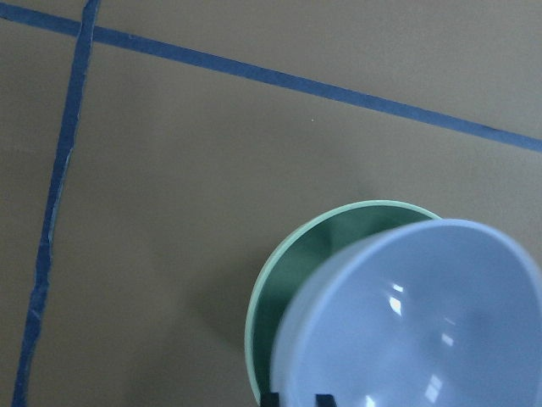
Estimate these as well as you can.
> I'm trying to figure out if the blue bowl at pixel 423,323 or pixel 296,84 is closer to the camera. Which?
the blue bowl at pixel 423,323
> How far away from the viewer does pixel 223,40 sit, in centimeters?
26cm
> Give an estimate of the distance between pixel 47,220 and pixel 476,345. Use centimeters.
26cm
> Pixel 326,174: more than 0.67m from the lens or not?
no
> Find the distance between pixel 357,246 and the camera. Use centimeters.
22cm
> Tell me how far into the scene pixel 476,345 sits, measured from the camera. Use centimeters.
22cm
